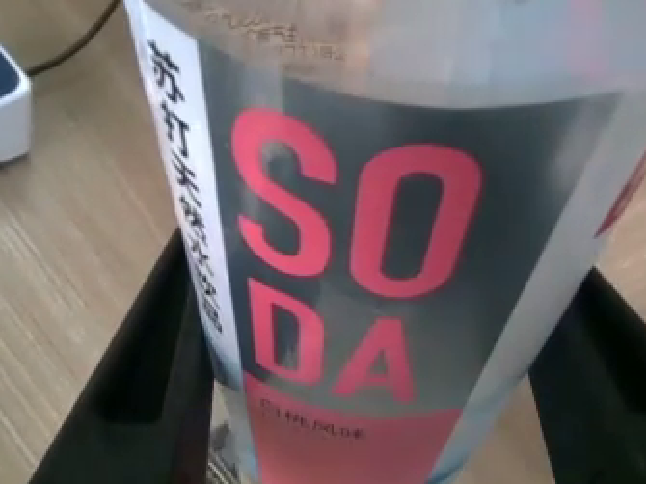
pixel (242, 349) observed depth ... 8 cm.
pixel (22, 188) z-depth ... 39 cm.
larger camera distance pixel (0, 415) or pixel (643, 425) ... Pixel (0, 415).
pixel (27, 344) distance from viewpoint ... 35 cm.
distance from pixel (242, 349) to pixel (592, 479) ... 5 cm.
